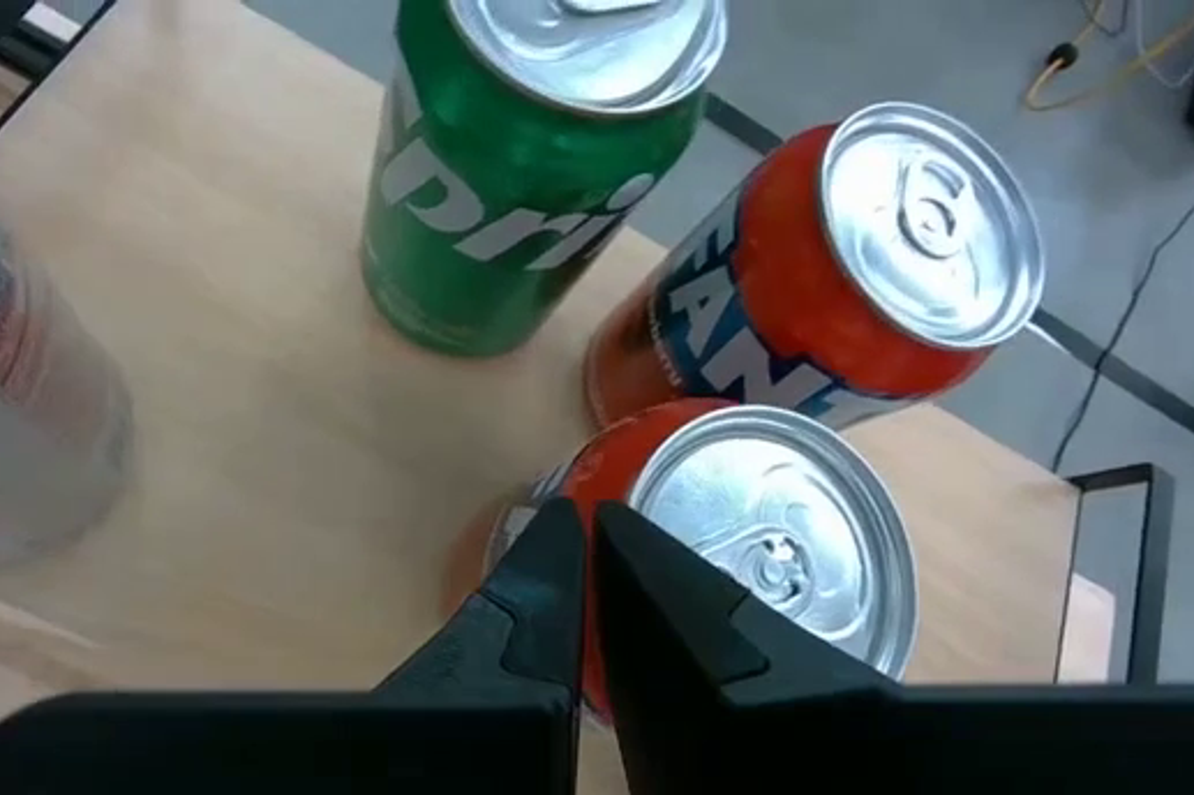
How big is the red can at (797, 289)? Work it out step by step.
Real span ≈ 12.2 cm
Opposite edges: (588, 368), (1027, 204)
Span in the image = √((1027 − 588)² + (368 − 204)²) = 469 px
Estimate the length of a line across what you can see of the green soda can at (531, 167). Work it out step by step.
Real span ≈ 6.0 cm
Opposite edges: (379, 142), (650, 187)
Span in the image = √((650 − 379)² + (187 − 142)²) = 275 px
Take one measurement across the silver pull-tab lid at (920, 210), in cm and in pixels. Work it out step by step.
Real span ≈ 5.3 cm
Opposite edges: (852, 119), (1012, 333)
Span in the image = √((1012 − 852)² + (333 − 119)²) = 267 px
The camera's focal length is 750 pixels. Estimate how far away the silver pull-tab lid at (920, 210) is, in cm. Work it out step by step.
Distance = focal length × real span / span in the image = 750 × 5.3 / 267 = 14.9 cm
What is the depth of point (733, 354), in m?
0.169
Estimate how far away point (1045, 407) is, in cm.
165.6
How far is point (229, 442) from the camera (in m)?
0.217
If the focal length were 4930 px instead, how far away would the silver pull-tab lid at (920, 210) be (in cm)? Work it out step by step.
Distance = focal length × real span / span in the image = 4930 × 5.3 / 267 = 97.9 cm
